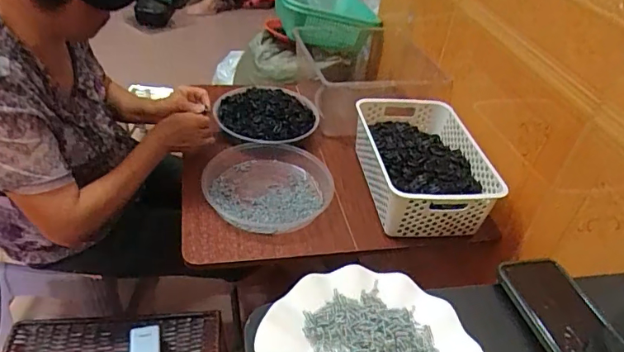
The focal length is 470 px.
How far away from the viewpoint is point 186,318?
0.910m

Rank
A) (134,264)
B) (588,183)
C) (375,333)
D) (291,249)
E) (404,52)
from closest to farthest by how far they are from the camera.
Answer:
1. (375,333)
2. (588,183)
3. (291,249)
4. (134,264)
5. (404,52)

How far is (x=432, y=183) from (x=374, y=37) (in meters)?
0.734

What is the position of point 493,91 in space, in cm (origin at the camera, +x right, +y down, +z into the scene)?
(41.0, -19.2, 107.1)

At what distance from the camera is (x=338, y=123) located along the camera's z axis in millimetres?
1088

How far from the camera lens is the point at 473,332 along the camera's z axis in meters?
0.429

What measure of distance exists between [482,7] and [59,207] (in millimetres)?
901

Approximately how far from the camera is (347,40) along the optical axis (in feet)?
4.749

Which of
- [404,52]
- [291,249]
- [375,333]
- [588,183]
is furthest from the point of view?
[404,52]

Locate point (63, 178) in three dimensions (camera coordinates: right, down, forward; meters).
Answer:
(-0.388, 0.003, 0.737)

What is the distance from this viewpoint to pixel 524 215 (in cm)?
81.9

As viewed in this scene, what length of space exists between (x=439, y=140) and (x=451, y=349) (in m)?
0.655

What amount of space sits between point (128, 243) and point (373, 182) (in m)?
0.529

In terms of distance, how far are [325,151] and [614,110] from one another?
0.549 m

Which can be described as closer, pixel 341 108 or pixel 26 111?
pixel 26 111

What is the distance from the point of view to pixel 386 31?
1.368 metres

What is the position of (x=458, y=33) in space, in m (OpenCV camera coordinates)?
(0.336, -0.327, 1.085)

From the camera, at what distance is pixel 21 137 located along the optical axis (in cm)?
69.4

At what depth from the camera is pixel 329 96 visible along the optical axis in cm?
106.7

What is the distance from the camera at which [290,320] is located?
0.418 m

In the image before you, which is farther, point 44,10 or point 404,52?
point 404,52

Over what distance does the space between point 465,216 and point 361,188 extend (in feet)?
0.723

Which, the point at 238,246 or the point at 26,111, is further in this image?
the point at 238,246
